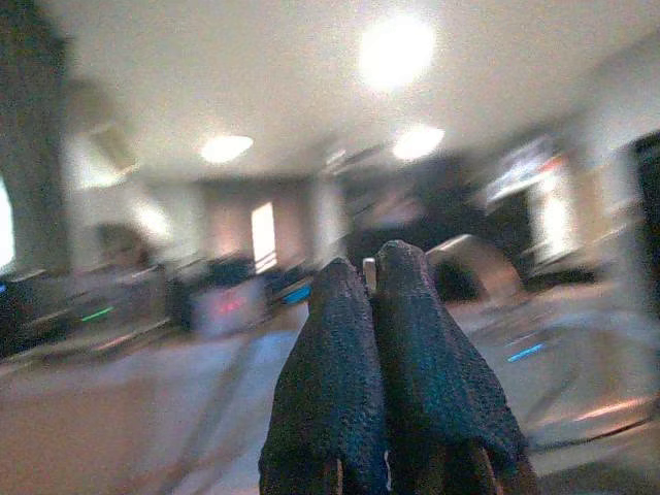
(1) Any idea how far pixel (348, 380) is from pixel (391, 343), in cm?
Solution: 1.2 cm
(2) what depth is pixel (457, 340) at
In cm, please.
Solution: 6.7 cm
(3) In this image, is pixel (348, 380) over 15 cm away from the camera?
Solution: No
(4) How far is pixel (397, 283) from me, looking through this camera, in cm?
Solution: 8.1 cm
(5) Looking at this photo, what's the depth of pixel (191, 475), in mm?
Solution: 506 mm
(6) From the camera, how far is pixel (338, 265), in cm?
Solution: 9.2 cm
